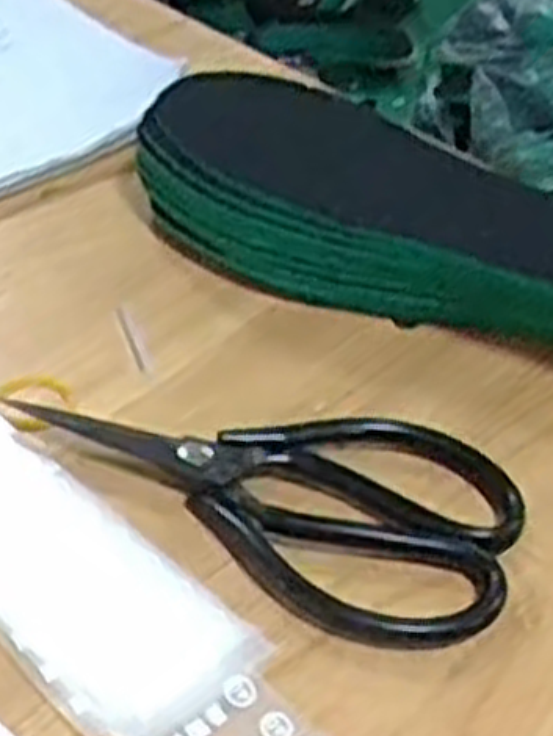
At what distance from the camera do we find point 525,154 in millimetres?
1956

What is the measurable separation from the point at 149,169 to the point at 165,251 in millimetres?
36

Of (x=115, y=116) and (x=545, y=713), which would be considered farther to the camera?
(x=115, y=116)

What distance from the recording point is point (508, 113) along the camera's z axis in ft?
6.315

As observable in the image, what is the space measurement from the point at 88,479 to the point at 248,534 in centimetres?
6.4

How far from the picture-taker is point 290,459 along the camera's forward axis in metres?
0.449

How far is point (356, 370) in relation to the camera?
1.672 ft

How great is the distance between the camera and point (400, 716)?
384 millimetres

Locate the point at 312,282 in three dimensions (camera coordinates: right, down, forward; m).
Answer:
(0.015, -0.036, 0.538)

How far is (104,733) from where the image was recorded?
0.367 m

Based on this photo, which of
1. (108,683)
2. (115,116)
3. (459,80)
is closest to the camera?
(108,683)

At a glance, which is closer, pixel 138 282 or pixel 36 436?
pixel 36 436

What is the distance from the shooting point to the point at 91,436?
0.457 m

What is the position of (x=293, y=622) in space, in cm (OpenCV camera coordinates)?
(0.6, 8.6, 40.8)

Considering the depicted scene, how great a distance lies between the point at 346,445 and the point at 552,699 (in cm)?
12.4

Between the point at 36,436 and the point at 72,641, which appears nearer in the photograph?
the point at 72,641

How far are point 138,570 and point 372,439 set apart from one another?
0.357 feet

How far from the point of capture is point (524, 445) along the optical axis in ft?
1.570

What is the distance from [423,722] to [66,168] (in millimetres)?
326

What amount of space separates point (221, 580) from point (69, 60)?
0.345 m

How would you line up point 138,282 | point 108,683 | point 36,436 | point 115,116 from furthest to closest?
point 115,116
point 138,282
point 36,436
point 108,683

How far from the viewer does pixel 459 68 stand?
204.8cm

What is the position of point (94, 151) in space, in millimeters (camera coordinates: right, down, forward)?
(-86, -101, 599)
